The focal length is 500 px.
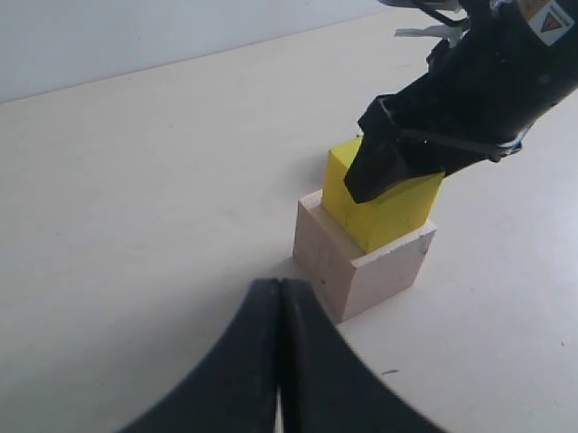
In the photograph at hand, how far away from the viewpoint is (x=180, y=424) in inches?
2.53

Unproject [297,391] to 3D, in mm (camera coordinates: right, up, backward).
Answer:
(1, -26, -77)

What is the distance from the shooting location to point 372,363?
0.41 metres

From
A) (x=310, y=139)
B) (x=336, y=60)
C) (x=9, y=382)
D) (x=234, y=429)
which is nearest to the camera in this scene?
(x=234, y=429)

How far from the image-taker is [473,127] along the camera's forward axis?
28.8 cm

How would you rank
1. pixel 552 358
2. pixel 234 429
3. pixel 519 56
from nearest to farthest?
pixel 234 429 < pixel 519 56 < pixel 552 358

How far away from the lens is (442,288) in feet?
1.51

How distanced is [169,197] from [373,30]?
17.56 inches

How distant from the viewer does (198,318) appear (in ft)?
1.39

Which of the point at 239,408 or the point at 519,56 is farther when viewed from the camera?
the point at 519,56

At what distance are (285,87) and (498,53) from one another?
1.368ft

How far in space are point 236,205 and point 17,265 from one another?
0.20 metres

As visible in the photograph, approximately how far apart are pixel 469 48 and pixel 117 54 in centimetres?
48.4

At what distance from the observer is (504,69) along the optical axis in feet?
0.84

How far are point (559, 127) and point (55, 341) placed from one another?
1.963 ft

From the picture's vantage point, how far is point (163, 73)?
65.1cm

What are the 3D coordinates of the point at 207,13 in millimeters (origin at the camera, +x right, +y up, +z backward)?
(-106, 266, -647)

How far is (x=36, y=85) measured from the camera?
59.6 centimetres

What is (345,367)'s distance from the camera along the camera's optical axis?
8.1 cm

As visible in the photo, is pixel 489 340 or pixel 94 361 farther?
pixel 489 340

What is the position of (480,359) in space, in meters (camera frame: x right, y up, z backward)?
(0.153, -0.114, -0.419)

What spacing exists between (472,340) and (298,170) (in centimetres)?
23.8

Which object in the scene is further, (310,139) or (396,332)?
(310,139)
